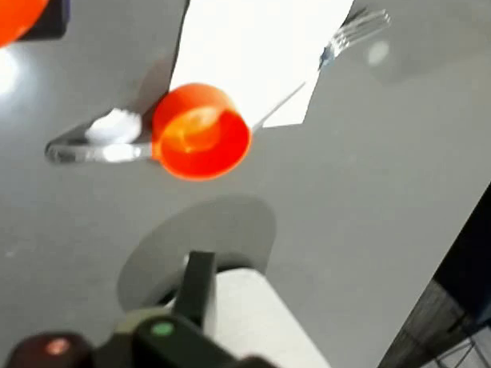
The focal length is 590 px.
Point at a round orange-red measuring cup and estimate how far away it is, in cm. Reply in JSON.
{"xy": [204, 136], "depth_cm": 46.6}
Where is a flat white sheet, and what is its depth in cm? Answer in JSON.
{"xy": [258, 13], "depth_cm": 43.9}
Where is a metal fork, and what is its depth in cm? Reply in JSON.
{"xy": [357, 32], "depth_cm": 51.8}
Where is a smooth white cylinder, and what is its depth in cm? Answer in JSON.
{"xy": [268, 333], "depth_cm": 60.8}
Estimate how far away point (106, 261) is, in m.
0.541
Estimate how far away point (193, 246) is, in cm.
60.1
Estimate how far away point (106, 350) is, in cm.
11.6
